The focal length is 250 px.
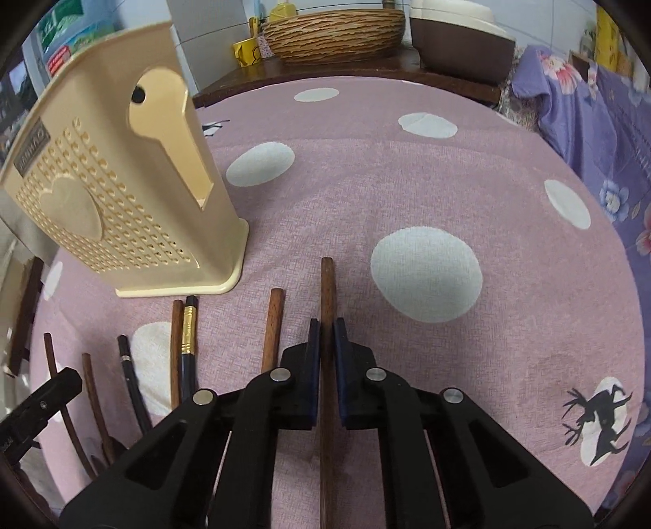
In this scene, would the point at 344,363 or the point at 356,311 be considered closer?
the point at 344,363

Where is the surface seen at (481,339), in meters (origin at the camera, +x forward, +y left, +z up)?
(0.113, -0.084, -0.042)

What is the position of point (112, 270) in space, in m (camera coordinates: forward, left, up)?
(0.132, 0.156, -0.005)

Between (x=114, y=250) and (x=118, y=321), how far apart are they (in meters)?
0.081

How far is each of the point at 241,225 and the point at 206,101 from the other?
0.590 meters

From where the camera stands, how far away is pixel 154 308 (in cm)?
15.1

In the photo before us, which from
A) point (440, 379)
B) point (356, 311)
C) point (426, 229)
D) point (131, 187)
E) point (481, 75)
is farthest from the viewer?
point (481, 75)

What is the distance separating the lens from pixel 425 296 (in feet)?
0.433

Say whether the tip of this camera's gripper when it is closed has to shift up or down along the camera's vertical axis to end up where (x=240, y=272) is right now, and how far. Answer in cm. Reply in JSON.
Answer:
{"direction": "up", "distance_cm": 3.0}

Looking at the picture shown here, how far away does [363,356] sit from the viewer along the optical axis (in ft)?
0.304

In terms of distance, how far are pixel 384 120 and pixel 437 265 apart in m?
0.195

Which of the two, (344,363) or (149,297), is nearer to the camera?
(344,363)

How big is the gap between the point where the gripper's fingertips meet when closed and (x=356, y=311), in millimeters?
19

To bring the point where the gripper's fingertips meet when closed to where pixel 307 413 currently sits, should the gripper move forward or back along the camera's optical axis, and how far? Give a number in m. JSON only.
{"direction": "back", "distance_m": 0.065}

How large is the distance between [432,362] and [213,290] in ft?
0.445

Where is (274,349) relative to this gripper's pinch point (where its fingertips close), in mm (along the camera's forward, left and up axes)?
(-5, 28, -9)

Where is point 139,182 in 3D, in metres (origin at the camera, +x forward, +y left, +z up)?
(0.076, 0.075, 0.032)

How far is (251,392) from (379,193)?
0.158 metres

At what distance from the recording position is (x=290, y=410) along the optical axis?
6.5 cm

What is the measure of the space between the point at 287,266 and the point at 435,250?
9.4 cm

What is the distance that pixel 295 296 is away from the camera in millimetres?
143

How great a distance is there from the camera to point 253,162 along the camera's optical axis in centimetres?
22.9

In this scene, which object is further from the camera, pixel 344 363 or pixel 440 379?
pixel 440 379

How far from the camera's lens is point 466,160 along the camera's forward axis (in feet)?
0.634

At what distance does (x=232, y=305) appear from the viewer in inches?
5.72

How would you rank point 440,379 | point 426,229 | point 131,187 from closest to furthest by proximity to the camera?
1. point 131,187
2. point 440,379
3. point 426,229

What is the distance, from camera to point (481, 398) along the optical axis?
0.315 ft
